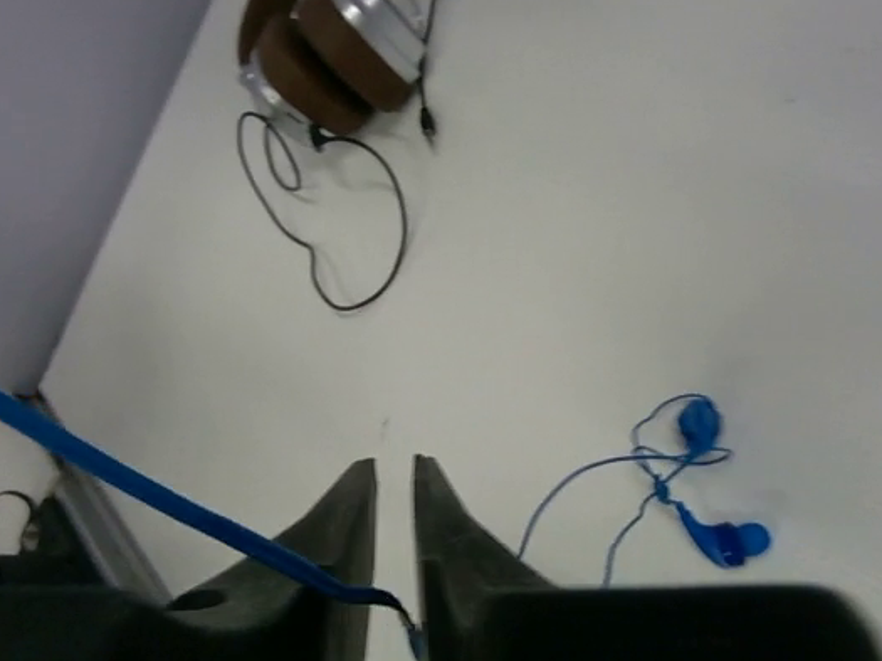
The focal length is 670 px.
Q1. Does the extended centerline of the gripper come within 3 centimetres of the brown-banded headphones at pixel (x=331, y=54)?
(A) Yes (B) No
A1. (B) No

